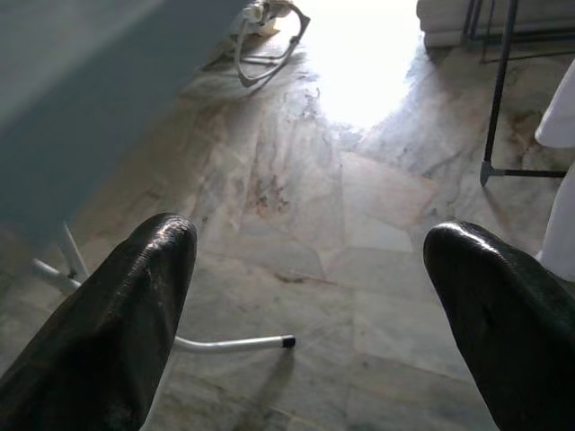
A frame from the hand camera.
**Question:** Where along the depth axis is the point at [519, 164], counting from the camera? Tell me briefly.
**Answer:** 101.6 cm or so.

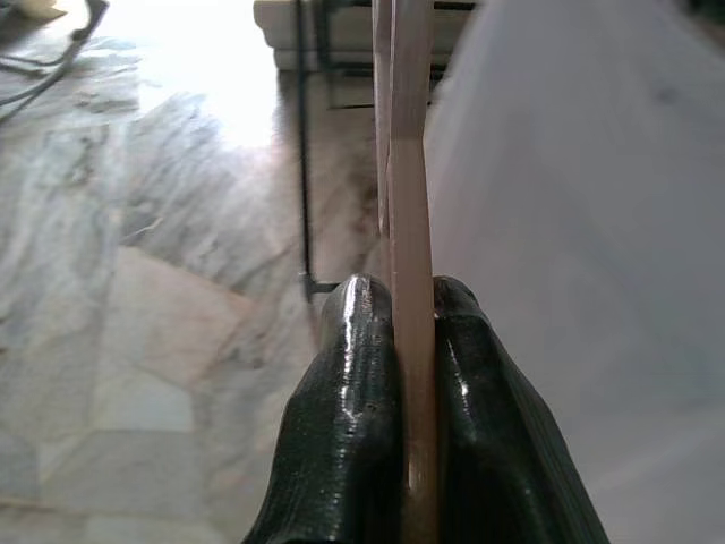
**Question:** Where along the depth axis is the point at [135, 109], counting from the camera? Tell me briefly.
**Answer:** 124.6 cm or so.

